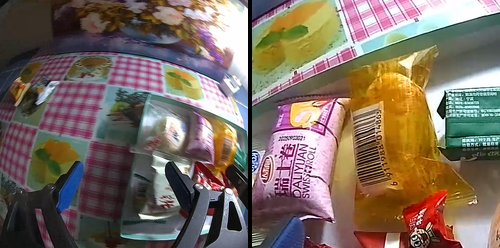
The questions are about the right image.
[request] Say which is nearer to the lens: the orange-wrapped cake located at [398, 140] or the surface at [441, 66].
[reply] the orange-wrapped cake located at [398, 140]
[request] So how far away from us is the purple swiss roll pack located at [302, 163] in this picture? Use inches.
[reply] 6.5in
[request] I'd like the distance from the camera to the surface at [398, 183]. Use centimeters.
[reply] 14.9cm
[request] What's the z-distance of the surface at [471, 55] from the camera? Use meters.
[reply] 0.209m
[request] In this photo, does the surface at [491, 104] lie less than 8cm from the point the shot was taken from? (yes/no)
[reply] no
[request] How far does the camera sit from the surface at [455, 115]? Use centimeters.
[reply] 16.4cm
